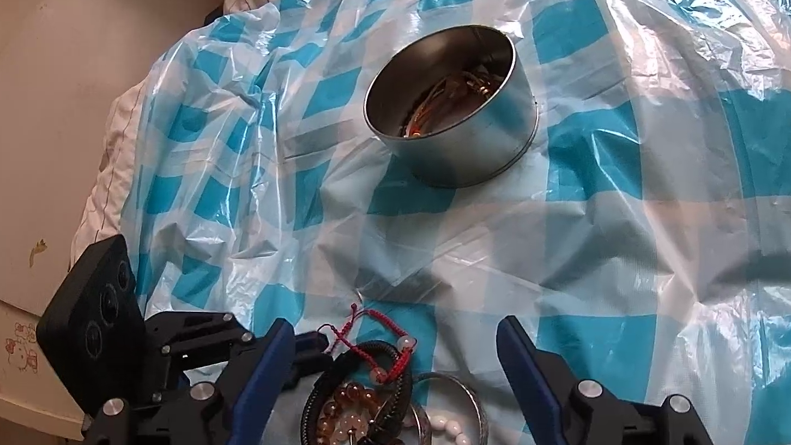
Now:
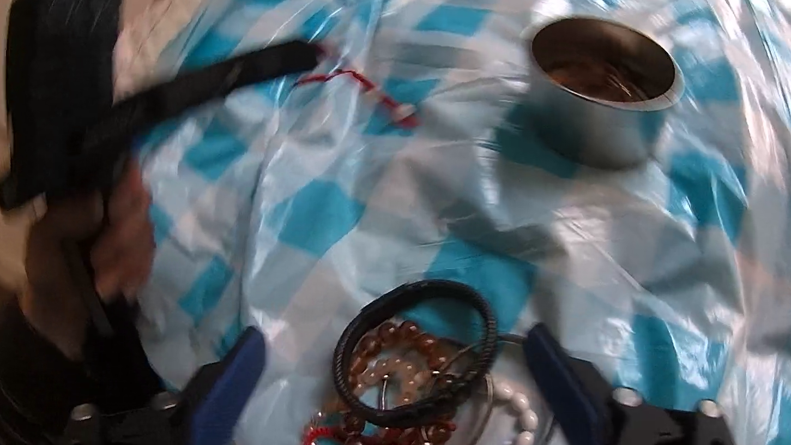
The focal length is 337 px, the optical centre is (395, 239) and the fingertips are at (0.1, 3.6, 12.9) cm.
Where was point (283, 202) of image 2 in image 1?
[246, 311]
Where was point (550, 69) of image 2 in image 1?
[415, 106]
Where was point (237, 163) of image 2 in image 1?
[215, 285]
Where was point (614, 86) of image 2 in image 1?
[476, 90]
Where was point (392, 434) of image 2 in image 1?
out of view
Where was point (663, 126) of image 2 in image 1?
[530, 105]
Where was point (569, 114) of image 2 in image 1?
[423, 150]
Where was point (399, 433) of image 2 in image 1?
out of view
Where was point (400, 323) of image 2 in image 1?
[346, 386]
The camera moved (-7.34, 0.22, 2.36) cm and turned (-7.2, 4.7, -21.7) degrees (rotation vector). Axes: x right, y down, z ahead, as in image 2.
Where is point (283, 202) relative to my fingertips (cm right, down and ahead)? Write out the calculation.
Same point in image 1: (246, 311)
Lens distortion: too large to triangulate
Depth ≈ 21.1 cm
Right of the camera ≈ -7.3 cm
Down from the camera ≈ -2.5 cm
From the fingertips = (right, down, depth) − fingertips = (-7.3, -2.5, 21.1) − (0.1, 3.6, 12.9) = (-7.4, -6.1, 8.2) cm
Would the fingertips close on that exact spot? no
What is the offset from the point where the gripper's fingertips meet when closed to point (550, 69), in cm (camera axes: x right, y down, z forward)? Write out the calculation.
Same point in image 1: (415, 106)
Lens distortion: too large to triangulate
Depth ≈ 17.4 cm
Right of the camera ≈ 9.6 cm
Down from the camera ≈ -10.6 cm
From the fingertips = (right, down, depth) − fingertips = (9.6, -10.6, 17.4) − (0.1, 3.6, 12.9) = (9.5, -14.2, 4.5) cm
Would the fingertips close on that exact spot? no
